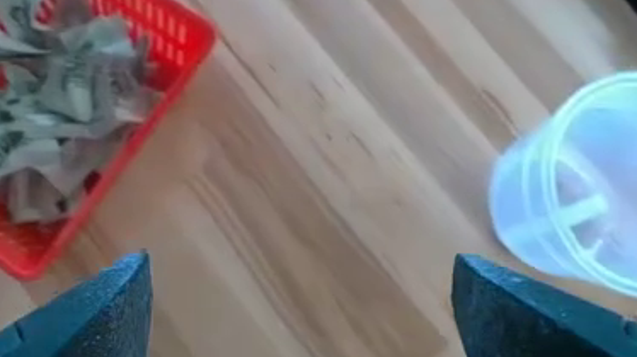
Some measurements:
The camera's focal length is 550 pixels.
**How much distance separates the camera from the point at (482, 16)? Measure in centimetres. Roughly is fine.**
Close to 37 cm.

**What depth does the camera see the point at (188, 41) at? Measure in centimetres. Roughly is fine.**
Depth: 29 cm.

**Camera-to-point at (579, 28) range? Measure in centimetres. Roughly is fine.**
Maybe 38 cm.

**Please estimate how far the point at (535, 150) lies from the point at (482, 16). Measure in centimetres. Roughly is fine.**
I'd say 13 cm.

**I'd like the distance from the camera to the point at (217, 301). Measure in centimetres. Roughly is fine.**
It's about 31 cm away.

